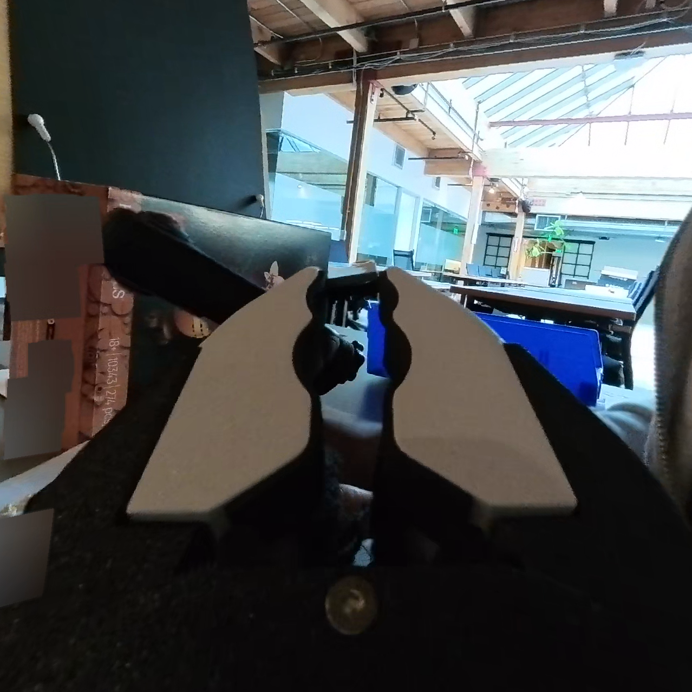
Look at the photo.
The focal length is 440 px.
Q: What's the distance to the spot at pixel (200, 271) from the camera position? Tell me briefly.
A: Close to 0.179 metres.
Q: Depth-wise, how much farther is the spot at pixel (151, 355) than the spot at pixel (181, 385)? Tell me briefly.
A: 0.254 metres more distance.
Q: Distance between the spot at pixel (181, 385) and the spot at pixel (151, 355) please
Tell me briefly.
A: My estimate is 0.280 metres.
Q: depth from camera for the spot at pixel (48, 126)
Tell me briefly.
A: Its depth is about 0.353 metres.
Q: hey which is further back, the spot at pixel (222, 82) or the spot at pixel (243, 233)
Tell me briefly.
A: I'd go with the spot at pixel (222, 82).
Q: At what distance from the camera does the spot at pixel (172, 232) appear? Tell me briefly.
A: 0.181 metres, roughly.
